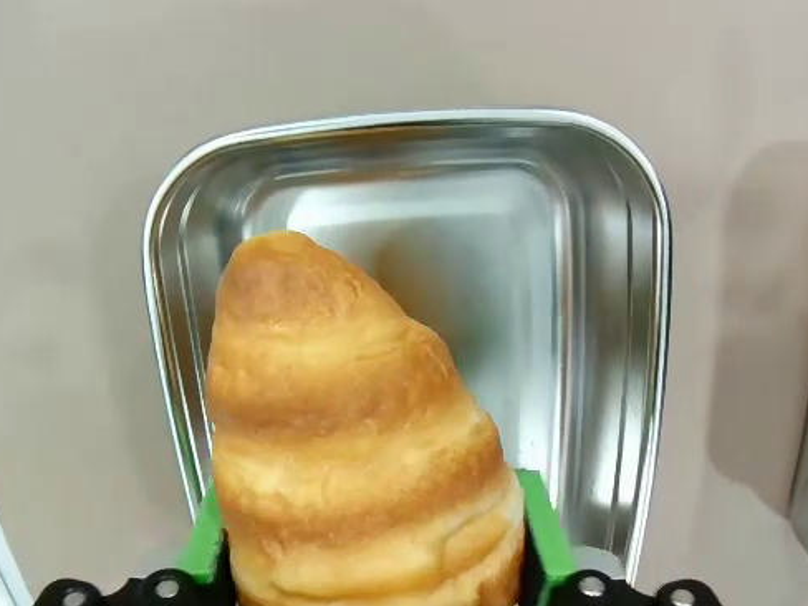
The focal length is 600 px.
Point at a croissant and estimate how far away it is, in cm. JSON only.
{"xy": [360, 467], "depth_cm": 9.4}
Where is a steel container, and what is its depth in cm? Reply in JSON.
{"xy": [639, 250], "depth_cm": 14.3}
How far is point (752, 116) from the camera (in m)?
0.172
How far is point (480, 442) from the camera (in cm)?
10.3
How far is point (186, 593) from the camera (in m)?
0.094
